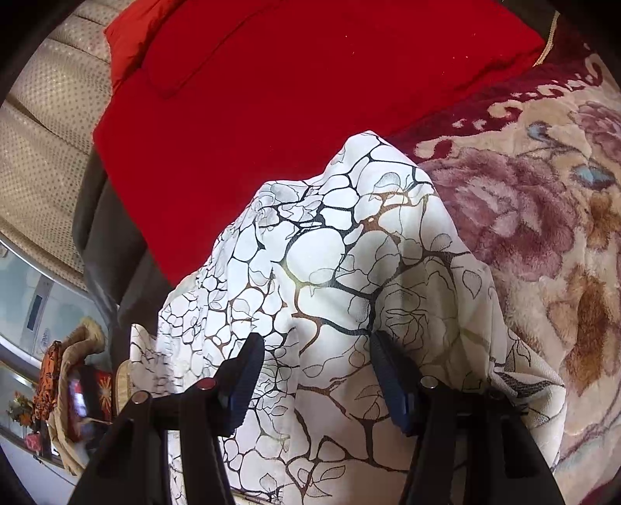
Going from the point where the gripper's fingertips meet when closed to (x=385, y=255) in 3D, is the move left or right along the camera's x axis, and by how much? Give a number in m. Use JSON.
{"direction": "right", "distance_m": 0.039}

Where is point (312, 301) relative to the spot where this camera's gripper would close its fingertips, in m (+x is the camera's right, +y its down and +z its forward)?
(-0.001, -0.017, 0.013)

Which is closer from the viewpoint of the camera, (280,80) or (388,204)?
(388,204)

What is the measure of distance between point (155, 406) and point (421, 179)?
17.0 centimetres

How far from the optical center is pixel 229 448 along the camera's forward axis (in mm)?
135

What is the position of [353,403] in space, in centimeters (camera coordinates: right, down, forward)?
(2.1, 7.0, 10.9)

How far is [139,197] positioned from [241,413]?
0.424 metres

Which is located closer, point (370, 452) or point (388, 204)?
point (370, 452)

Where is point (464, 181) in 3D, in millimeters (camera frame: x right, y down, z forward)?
(130, -74, 165)

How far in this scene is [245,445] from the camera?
13.1 centimetres

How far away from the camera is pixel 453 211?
6.19 inches

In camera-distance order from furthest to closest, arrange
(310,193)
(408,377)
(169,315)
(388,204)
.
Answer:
(169,315) → (310,193) → (388,204) → (408,377)

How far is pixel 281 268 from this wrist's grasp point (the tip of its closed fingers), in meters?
0.052

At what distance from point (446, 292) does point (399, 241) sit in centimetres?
3.9

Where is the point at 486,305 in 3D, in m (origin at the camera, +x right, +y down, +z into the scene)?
(0.072, 0.015, 0.079)

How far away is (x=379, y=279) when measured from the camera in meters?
0.125

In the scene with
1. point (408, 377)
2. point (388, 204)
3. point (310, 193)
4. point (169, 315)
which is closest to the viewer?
point (408, 377)

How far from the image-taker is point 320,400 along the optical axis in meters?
0.118

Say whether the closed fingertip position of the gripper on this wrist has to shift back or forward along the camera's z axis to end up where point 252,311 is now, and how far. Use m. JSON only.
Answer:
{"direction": "forward", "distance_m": 0.045}

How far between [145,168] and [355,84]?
1.171 feet

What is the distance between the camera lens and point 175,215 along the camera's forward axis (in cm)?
34.5

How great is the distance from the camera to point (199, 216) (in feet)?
1.126

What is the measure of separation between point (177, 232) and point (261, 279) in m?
0.272

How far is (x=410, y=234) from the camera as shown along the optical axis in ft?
0.384

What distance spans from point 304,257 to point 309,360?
6.3cm

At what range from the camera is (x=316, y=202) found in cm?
16.8

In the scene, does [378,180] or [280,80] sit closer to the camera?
[378,180]
